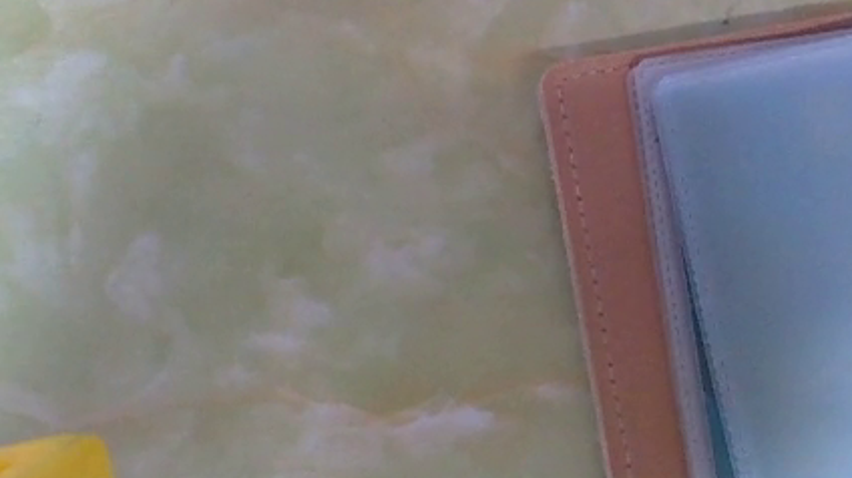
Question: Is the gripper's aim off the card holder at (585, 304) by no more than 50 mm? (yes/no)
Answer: Yes

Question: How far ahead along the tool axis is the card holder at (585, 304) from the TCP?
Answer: About 46 mm.

